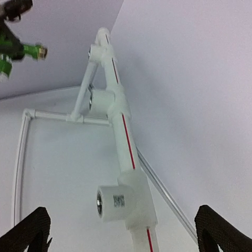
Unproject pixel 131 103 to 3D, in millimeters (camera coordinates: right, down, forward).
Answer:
(25, -92, 741)

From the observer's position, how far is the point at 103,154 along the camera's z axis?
664 millimetres

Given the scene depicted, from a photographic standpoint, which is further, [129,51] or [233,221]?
[129,51]

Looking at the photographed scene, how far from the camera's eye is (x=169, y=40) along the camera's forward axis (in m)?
0.531

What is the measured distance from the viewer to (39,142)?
0.586 m

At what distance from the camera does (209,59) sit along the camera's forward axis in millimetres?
451

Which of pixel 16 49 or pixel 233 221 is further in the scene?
pixel 233 221

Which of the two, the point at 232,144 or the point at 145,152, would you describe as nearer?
the point at 232,144

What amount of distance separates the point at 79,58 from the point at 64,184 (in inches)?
21.03

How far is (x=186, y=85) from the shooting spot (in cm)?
53.1

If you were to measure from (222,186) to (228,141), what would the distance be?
155 mm

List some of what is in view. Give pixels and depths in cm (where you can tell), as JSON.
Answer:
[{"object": "tee", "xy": [117, 202], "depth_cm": 16.3}, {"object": "water faucet", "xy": [9, 55]}]

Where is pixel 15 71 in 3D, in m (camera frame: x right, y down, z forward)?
(-0.434, -0.216, 0.598)

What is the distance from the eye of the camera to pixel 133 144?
0.223m

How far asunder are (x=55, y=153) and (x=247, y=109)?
0.609 metres

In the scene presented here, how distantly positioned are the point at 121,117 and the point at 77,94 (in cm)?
63.2

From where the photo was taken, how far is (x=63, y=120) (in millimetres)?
687

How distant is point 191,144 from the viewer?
0.566 metres
